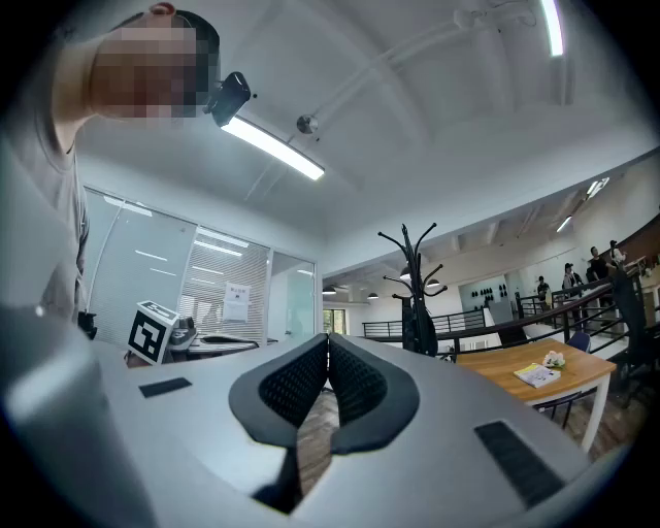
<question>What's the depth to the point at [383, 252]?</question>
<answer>around 88.3 inches</answer>
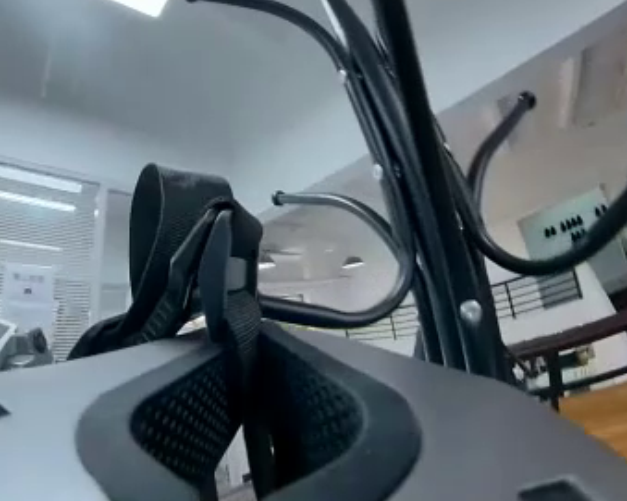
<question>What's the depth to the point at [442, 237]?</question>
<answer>around 6.2 inches</answer>
